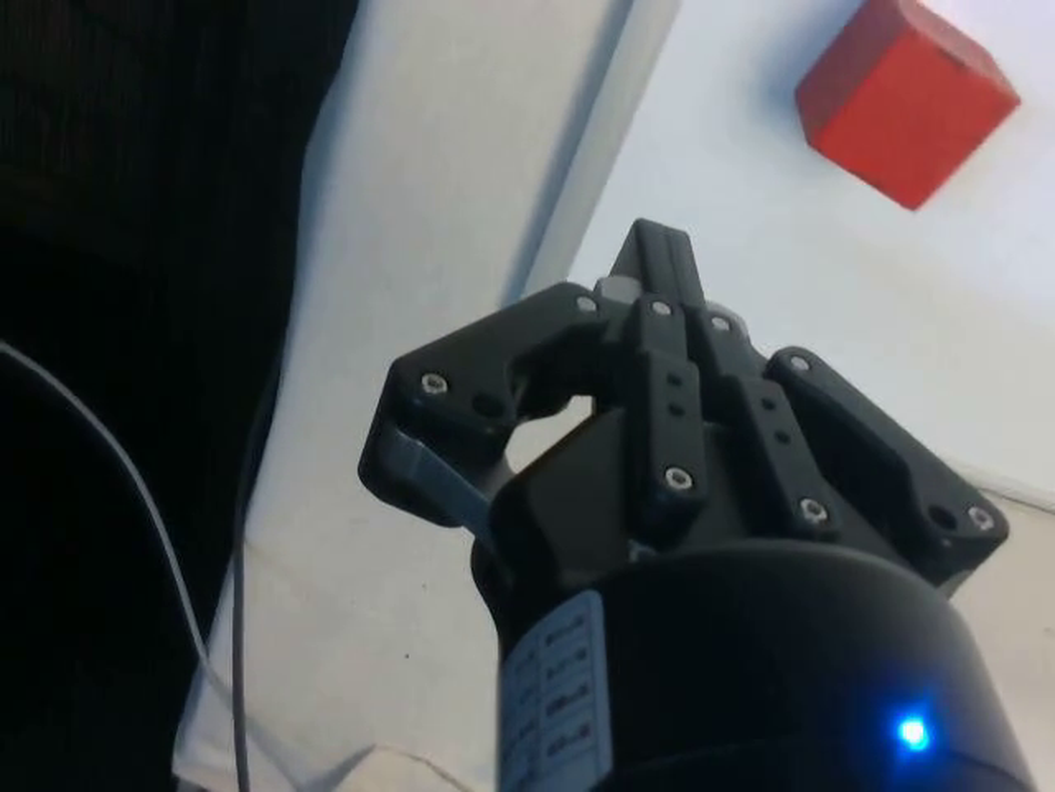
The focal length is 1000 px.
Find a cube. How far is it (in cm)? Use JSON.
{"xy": [905, 98], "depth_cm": 33.4}
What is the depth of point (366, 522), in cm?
57.6
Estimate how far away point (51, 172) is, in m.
1.294
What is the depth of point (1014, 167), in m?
0.400
